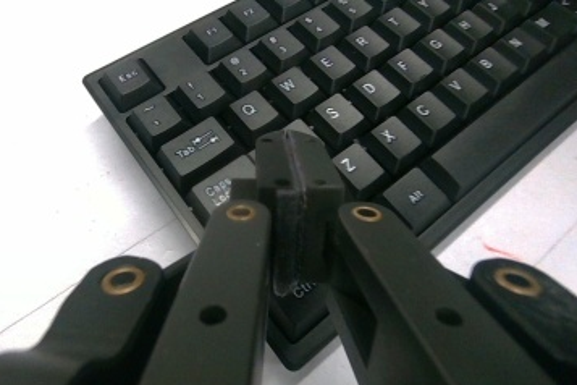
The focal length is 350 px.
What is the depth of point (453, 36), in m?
0.144
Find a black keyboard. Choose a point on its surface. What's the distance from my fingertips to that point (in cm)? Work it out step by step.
Where the fingertips would meet: pixel (275, 178), depth ≈ 10.8 cm
Black keyboard: pixel (435, 86), depth ≈ 13.3 cm
Ahead = object depth - fingertip depth = 13.3 - 10.8 = 2.5 cm
Right of the fingertips ≈ 6.2 cm
Down from the fingertips ≈ -3.6 cm
Distance = √(ahead² + right² + down²) = √(2.5² + 6.2² + (-3.6)²) = 7.6 cm
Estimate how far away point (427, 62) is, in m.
0.140
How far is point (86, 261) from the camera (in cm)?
11.9
